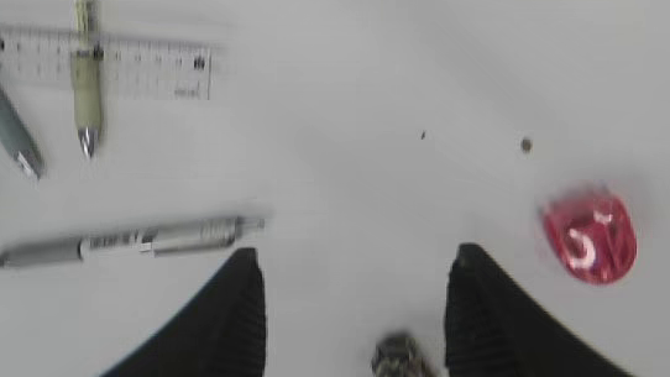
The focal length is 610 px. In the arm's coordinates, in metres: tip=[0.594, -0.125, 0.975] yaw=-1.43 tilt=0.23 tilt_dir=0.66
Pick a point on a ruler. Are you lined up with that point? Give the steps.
Ruler: pixel (162, 69)
Going straight down, the gripper lands at: (388, 104)
Error right in the picture ≈ -0.113 m
Error up in the picture ≈ 0.016 m
Picture right, in the arm's axes = (cos(yaw), sin(yaw)) = (cos(-1.43), sin(-1.43)) = (0.140, -0.990)
Picture up, in the arm's axes = (-sin(yaw), cos(yaw)) = (0.990, 0.140)
Move = error right × picture right + error up × picture up = -0.113 × (0.140, -0.990) + 0.016 × (0.990, 0.140) = (0.000, 0.114) m
Target = tip + move = (0.594, -0.125) + (0.000, 0.114) = (0.594, -0.011) m
Length of the move = √(0.000² + 0.114²) = 0.114 m
Lined up (within 0.02 m)? 0.114 ≥ 0.02, so no
